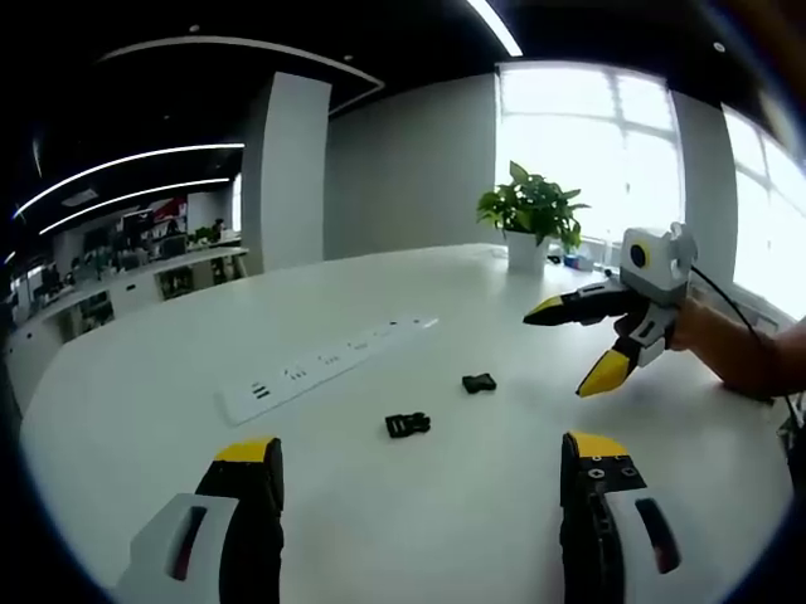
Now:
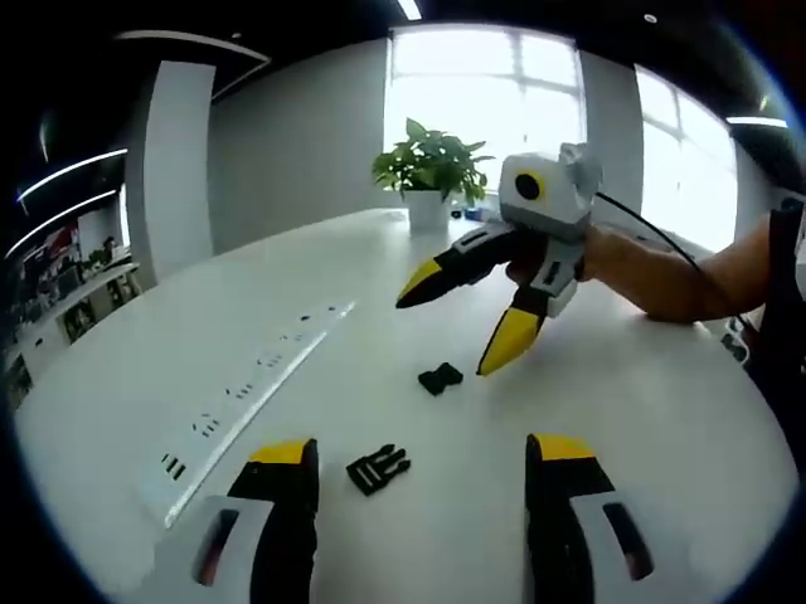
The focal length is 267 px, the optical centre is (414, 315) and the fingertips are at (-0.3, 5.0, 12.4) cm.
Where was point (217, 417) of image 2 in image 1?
[305, 370]
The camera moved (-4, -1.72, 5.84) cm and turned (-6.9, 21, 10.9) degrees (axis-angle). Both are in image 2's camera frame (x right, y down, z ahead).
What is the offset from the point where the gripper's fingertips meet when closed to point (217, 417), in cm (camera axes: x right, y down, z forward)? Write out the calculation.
In image 1: (305, 370)
Lens distortion: too large to triangulate
Depth by eye ~ 14.4 cm
Right of the camera ~ -14.3 cm
Down from the camera ~ 7.4 cm
Offset = (right, down, depth) - fingertips = (-14.3, 7.4, 14.4) - (-0.3, 5.0, 12.4) = (-14.0, 2.4, 2.0) cm
Between the fingers? no
